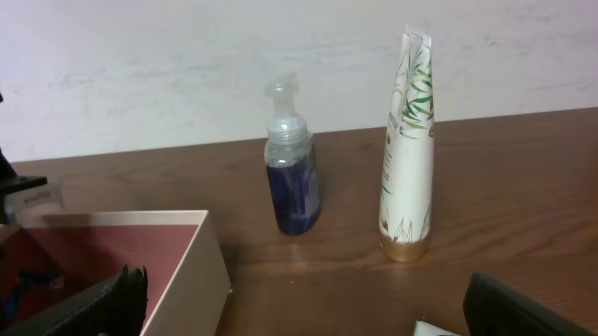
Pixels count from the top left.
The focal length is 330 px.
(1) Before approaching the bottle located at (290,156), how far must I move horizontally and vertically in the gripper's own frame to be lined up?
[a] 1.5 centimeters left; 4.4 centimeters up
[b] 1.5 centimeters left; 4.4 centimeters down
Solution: b
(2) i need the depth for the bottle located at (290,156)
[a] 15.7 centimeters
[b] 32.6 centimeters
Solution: b
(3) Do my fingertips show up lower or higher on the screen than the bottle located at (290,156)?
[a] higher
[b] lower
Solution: b
